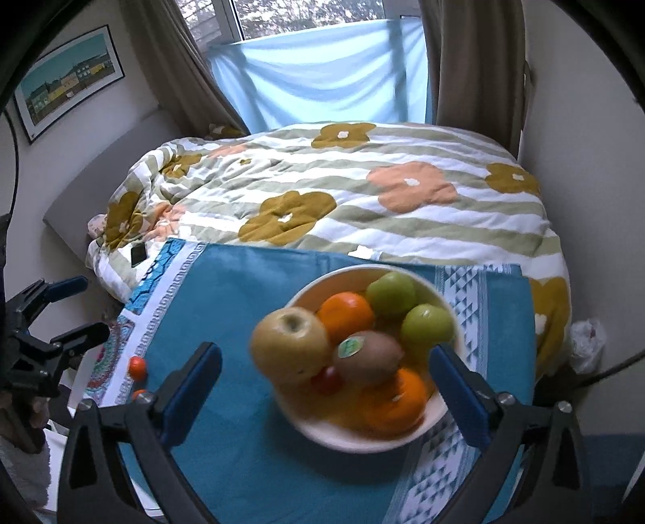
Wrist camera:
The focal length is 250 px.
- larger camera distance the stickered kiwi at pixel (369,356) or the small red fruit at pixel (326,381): the small red fruit
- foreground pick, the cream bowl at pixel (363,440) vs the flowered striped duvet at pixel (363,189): the cream bowl
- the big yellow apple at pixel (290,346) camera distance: 8 in
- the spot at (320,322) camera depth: 9 in
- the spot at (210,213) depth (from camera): 33 in
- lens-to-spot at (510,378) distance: 8 in
